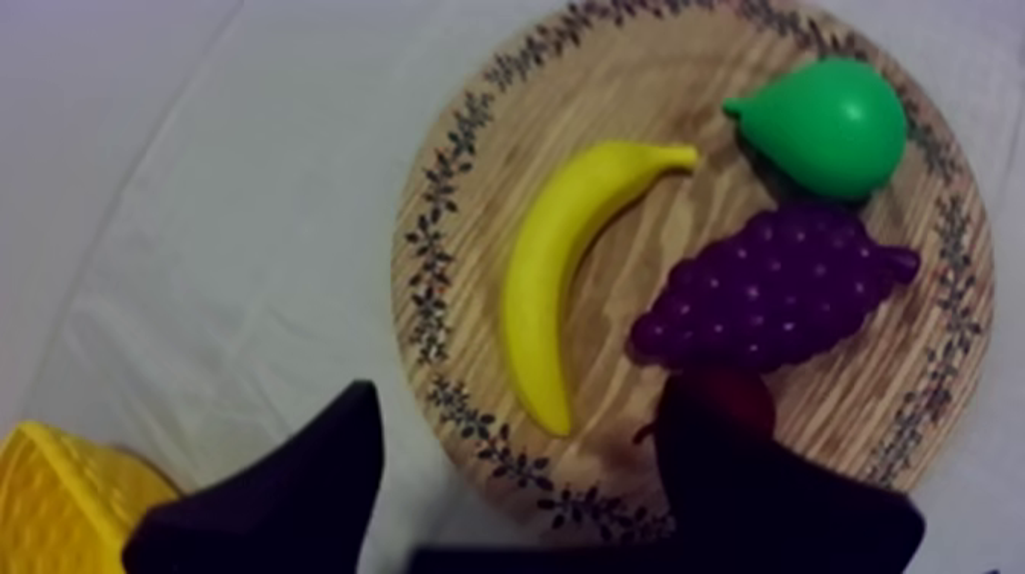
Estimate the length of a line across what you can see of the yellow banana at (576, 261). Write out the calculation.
Actual size ≈ 13.7 cm
Edges: (516, 390), (633, 142)
Apparent size = √((633 - 516)² + (390 - 142)²) = 274 px
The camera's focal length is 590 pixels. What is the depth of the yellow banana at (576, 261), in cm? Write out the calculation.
Depth = focal length · actual size / apparent size = 590 · 13.7 / 274 = 29.5 cm
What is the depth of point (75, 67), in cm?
34.7
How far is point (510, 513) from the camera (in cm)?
28.0
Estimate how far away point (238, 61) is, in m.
0.418
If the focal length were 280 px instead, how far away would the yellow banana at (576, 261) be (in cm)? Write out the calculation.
Depth = focal length · actual size / apparent size = 280 · 13.7 / 274 = 14.0 cm
